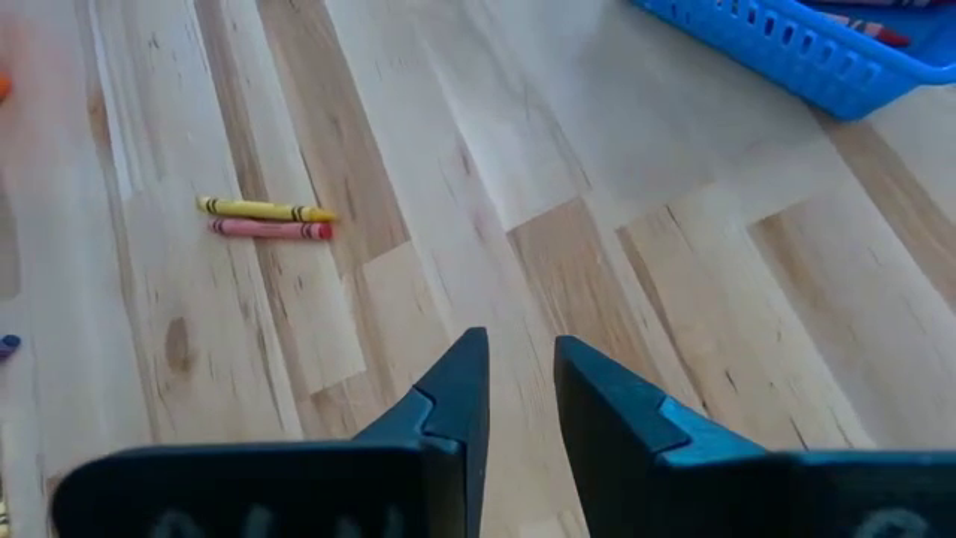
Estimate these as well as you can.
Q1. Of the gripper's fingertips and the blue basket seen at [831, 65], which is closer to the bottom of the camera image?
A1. the gripper's fingertips

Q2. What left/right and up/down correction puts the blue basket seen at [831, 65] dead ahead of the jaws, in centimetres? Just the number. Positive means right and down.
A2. (+10.5, -6.3)

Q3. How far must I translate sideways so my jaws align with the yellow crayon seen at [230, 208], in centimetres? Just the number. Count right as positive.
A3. -15.5

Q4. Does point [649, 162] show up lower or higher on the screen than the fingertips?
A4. higher

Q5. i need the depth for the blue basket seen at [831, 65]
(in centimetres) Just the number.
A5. 16.1

